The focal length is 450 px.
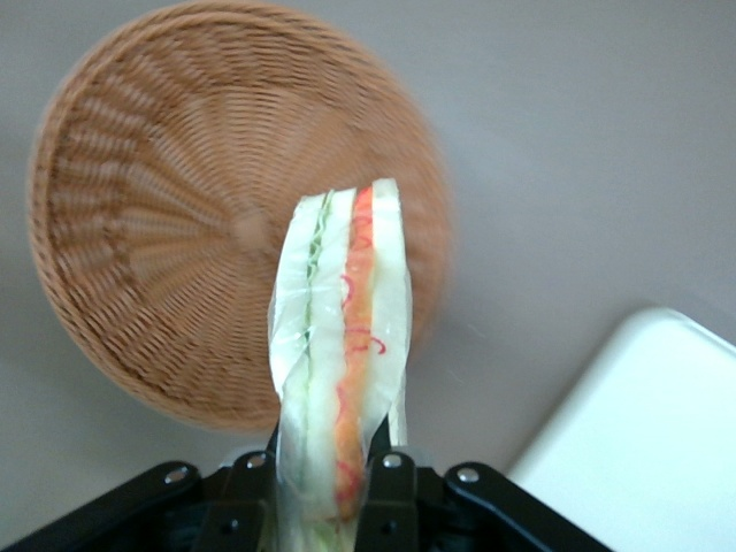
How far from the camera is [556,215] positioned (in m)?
0.346

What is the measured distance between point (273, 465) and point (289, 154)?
0.891ft

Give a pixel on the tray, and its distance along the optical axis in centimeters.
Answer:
(643, 449), 37.3 centimeters

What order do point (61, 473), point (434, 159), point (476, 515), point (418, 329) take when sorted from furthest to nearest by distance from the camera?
point (61, 473) > point (418, 329) > point (434, 159) > point (476, 515)

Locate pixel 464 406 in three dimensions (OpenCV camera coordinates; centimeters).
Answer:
(7.9, 10.6, 38.1)

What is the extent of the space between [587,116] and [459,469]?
311 mm

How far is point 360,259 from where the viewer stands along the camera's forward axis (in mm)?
151

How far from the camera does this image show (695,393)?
362 mm

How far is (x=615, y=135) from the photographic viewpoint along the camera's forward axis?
0.333m

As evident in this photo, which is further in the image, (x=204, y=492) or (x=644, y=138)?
(x=644, y=138)

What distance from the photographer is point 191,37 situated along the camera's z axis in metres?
0.290

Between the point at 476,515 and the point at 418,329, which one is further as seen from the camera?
the point at 418,329

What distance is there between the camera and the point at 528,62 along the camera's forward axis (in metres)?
0.326

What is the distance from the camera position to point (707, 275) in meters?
0.349

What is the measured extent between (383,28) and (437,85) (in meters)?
0.057

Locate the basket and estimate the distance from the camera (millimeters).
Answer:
[162,243], 357 millimeters

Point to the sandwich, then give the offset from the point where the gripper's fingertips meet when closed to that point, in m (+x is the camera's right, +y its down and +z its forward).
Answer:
[342,335], offset (0.003, -0.036, -0.024)

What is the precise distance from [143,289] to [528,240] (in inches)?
12.23

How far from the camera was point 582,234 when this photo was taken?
34.8cm

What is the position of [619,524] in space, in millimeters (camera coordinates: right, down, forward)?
(217, 212, 387)
